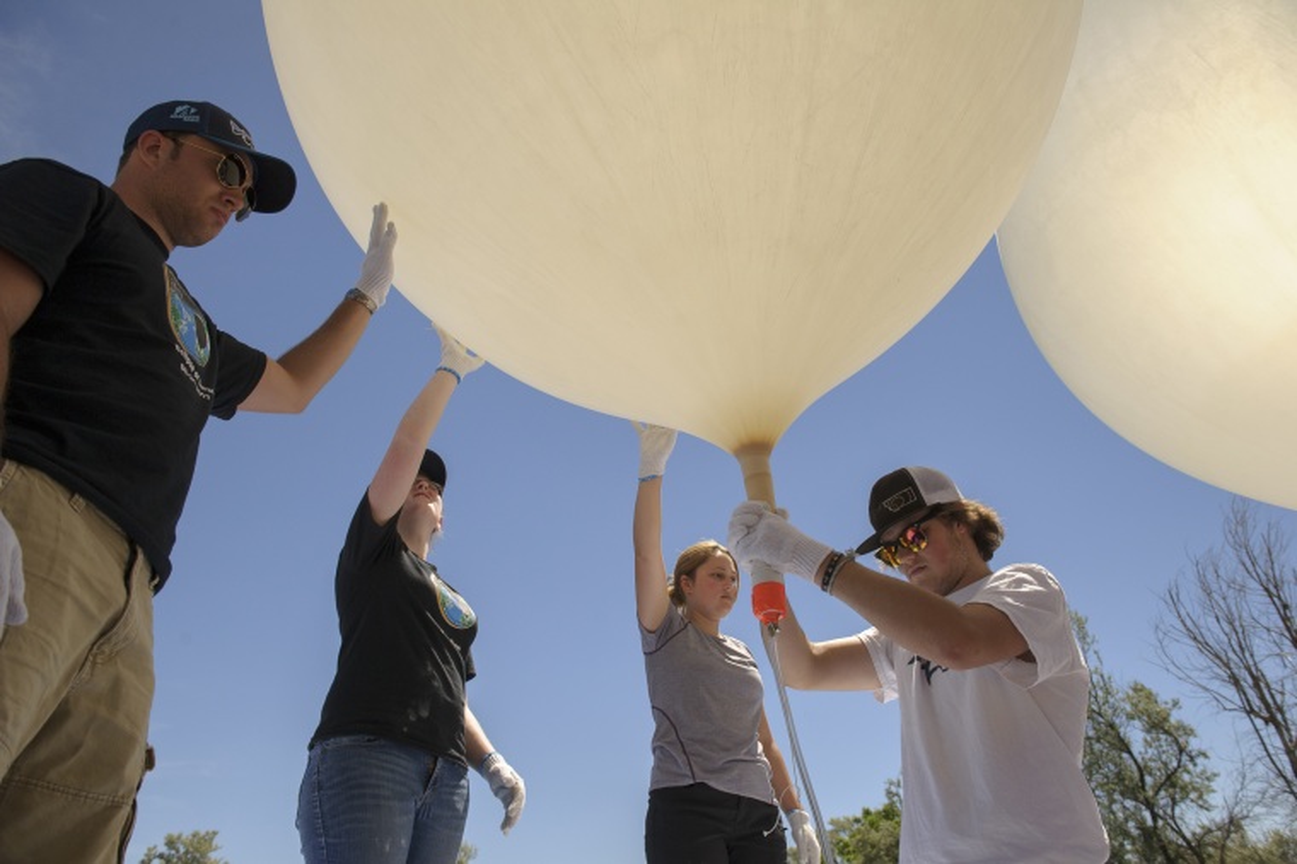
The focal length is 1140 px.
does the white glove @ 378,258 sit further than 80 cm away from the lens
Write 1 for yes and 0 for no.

1

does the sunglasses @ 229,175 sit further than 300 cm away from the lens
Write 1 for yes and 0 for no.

0

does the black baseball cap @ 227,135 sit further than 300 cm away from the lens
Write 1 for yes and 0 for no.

0

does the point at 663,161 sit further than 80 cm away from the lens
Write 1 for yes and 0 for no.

1

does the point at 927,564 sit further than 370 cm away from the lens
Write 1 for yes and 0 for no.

0

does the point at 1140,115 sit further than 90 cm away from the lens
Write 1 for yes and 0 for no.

1

